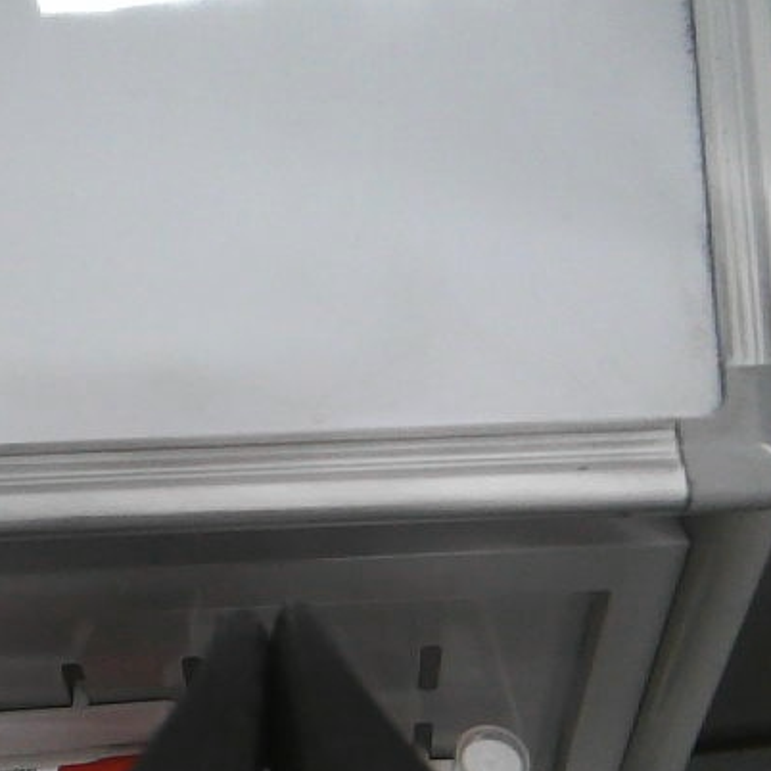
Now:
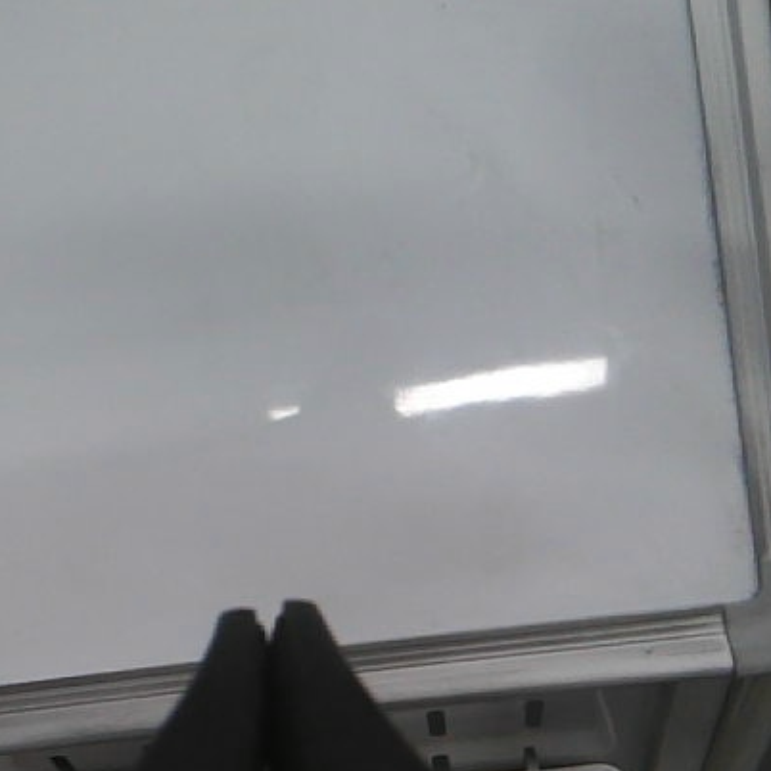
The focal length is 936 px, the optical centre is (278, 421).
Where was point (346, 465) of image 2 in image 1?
[225, 210]
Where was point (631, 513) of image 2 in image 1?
[572, 296]
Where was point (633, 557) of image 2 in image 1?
[571, 350]
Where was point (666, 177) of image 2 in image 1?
out of view
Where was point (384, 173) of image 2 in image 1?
out of view
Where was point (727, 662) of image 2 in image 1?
[681, 488]
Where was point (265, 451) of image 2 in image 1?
[125, 184]
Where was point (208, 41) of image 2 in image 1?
out of view
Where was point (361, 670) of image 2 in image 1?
[216, 472]
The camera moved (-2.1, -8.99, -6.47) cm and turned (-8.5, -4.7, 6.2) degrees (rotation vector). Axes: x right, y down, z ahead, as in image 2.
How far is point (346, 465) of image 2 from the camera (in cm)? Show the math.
Same point in image 1: (225, 210)
Lens distortion: small
Without the rotation = (225, 210) rotated by (8.5, 4.7, -6.2) degrees = (270, 62)
Disparity in y = 62 - 465 = -403 px
Pixels from centre = 62 - 421 = -359 px
Depth = (focal length * move down - pixels from centre * move ahead) / disparity = (936 * (-8.99) - (-359) * (-6.47)) / (-403) = (-8414.64 - 2322.73) / (-403) = -10737.37 / (-403) = 26.6 cm
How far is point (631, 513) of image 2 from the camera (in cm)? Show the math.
Same point in image 1: (572, 296)
Lens distortion: small
Without the rotation = (572, 296) rotated by (8.5, 4.7, -6.2) degrees = (647, 107)
Disparity in y = 107 - 513 = -406 px
Pixels from centre = 107 - 421 = -314 px
Depth = (focal length * move down - pixels from centre * move ahead) / disparity = (936 * (-8.99) - (-314) * (-6.47)) / (-406) = (-8414.64 - 2031.58) / (-406) = -10446.22 / (-406) = 25.7 cm
